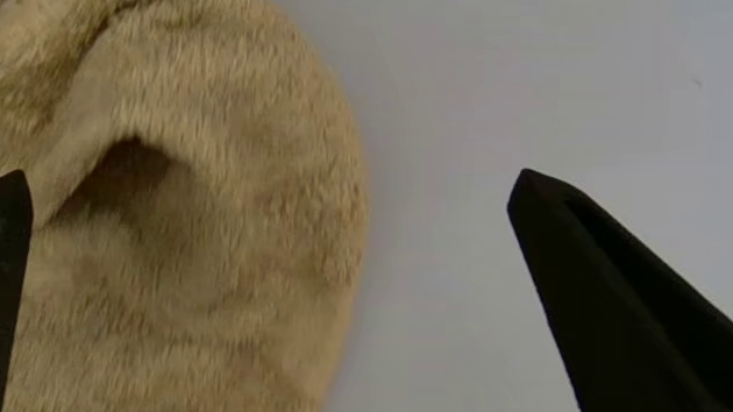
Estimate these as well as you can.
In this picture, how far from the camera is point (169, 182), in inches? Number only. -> 5.3
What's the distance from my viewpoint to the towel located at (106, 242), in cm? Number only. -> 14.3
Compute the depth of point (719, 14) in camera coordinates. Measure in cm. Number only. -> 25.5
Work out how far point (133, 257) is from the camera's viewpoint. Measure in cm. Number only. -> 14.6
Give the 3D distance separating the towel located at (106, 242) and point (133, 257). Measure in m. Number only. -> 0.006
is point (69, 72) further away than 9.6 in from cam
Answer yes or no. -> No.
